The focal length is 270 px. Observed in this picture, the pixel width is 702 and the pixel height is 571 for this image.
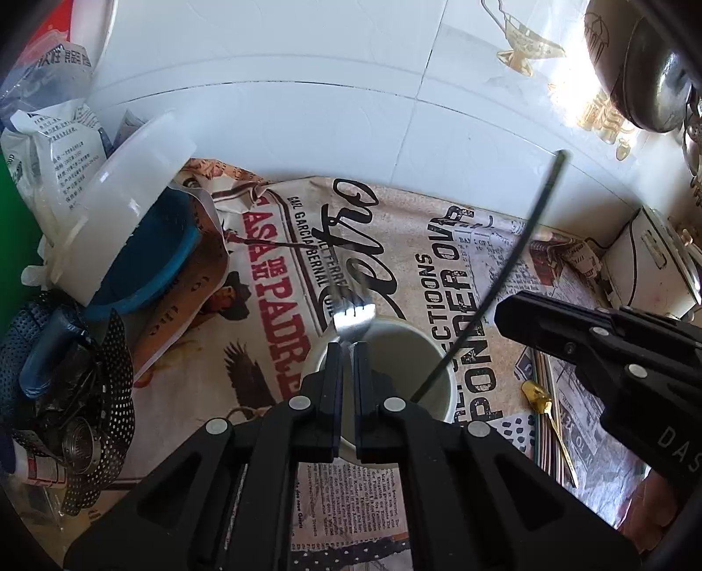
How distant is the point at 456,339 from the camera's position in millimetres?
274

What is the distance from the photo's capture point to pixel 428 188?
0.330 m

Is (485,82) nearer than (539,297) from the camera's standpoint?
No

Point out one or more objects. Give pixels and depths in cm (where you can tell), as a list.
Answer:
- blue bowl (148, 259): 19.9 cm
- newspaper-print cloth (447, 245): 35.9 cm
- cream mug (432, 391): 15.3 cm
- gold spoon (537, 397): 23.7 cm
- white tub (118, 206)
- silver fork (353, 318): 14.7 cm

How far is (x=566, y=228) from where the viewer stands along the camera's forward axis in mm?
390

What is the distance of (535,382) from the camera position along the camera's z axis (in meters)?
0.252

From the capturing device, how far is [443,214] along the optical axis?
0.318 metres

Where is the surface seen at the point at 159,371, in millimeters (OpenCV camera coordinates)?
(-180, 83, 195)

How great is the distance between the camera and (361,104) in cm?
23.7

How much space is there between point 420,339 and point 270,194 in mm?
227

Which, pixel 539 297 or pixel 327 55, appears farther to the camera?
pixel 327 55

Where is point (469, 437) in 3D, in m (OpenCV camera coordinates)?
(0.034, 0.044, 0.063)

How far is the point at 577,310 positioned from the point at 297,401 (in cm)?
11.4

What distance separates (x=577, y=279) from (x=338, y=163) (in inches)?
19.34

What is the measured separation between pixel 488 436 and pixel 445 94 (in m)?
0.301

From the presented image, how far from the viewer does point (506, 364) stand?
265mm

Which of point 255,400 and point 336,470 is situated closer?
point 336,470

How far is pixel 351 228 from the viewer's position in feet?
1.116
